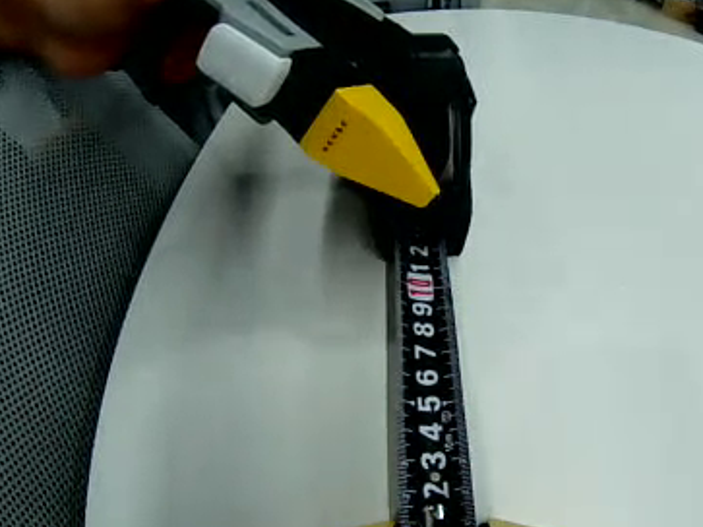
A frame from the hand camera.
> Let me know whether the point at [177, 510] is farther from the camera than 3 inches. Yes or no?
Yes
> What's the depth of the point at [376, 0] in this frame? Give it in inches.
32.9 inches
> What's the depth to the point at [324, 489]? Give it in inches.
5.0 inches
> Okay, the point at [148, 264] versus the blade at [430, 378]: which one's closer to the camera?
The blade at [430, 378]
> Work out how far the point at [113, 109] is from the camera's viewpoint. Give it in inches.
9.8 inches
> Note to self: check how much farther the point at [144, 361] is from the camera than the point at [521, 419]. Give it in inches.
2.0 inches
